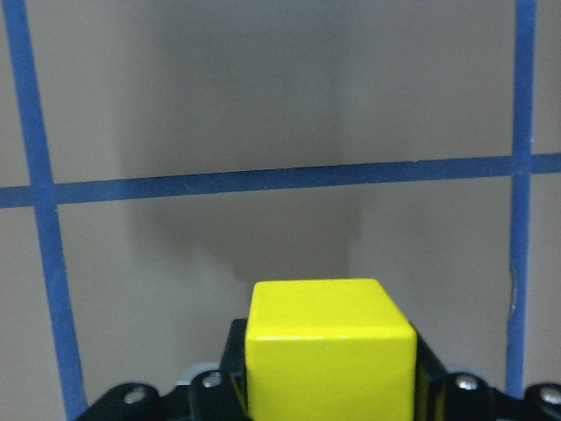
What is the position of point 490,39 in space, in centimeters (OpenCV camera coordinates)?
(10.2, -8.5, 20.5)

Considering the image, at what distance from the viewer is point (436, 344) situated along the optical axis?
0.760 ft

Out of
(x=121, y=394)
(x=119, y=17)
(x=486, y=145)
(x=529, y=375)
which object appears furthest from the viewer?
(x=529, y=375)

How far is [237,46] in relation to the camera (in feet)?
0.653

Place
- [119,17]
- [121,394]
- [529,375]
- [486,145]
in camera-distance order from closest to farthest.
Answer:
[121,394] → [119,17] → [486,145] → [529,375]

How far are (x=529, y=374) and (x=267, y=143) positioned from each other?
0.202 metres

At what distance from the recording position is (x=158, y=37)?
0.643 feet

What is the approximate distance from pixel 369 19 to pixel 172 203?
0.134 m

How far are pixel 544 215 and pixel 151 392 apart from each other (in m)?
0.216

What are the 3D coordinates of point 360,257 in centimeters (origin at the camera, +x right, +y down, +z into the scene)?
(3.9, 2.6, 22.1)

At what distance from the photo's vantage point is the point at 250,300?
0.221 m

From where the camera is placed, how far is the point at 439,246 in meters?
0.222

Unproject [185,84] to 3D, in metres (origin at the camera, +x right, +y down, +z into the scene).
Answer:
(-0.050, -0.061, 0.201)

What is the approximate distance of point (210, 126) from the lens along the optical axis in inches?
8.06

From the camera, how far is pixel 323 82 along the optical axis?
0.670ft

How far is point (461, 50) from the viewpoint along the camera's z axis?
20.5 cm

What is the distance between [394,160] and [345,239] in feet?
0.158

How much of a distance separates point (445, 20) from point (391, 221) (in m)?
0.104

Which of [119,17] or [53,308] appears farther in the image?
[53,308]

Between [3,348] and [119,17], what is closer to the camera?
[119,17]

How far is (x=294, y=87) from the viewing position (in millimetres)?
204

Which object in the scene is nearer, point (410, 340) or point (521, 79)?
point (410, 340)

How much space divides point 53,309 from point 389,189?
18.8 cm
